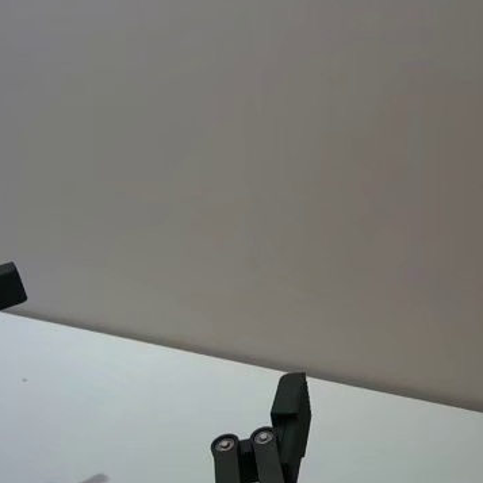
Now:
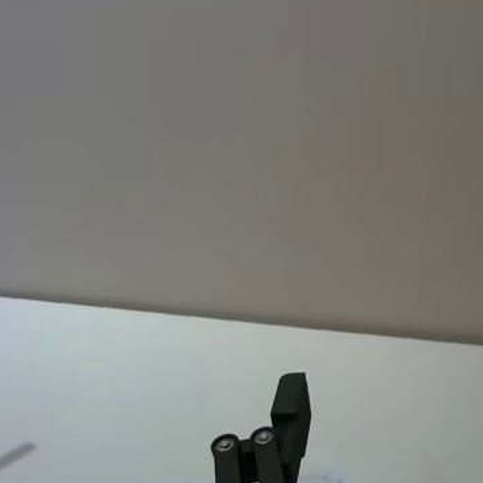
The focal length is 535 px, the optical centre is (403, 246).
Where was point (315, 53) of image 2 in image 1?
[398, 133]
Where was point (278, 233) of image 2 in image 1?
[345, 293]
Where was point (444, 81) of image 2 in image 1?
out of view
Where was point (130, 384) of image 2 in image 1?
[195, 427]
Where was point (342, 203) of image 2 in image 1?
[410, 271]
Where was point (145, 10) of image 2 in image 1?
[249, 86]
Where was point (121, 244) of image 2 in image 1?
[198, 291]
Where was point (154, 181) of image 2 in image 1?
[237, 237]
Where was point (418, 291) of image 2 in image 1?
[476, 361]
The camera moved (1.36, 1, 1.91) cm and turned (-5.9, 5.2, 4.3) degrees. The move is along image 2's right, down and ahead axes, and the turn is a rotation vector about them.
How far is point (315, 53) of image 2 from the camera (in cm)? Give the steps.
In image 1: (398, 133)
Lens distortion: small
Corrected for the turn = (398, 133) rotated by (5.9, -5.2, -4.3) degrees = (338, 76)
Shift in x = 338 − 315 = 23 px
Pixels from centre = 338 − 403 = -65 px
Depth = (focal length × move right − pixels from centre × move ahead) / shift = (535 × 1.36 − (-65) × 1.91) / 23 = (727.6 − (-124.15)) / 23 = 851.75 / 23 = 37.0 cm
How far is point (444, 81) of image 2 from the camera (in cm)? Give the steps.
In image 1: out of view, so can't triangulate
Depth ≈ 36.0 cm
